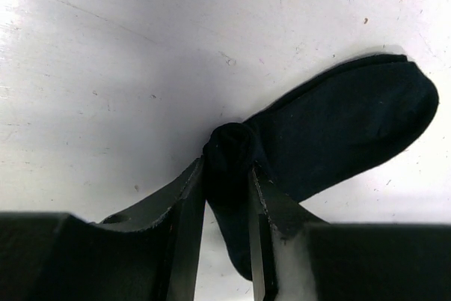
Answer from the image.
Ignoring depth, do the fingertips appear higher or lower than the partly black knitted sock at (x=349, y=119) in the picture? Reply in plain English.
In the picture, the fingertips appear lower than the partly black knitted sock at (x=349, y=119).
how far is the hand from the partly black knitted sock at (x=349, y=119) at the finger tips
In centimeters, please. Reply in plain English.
7.8 cm away.
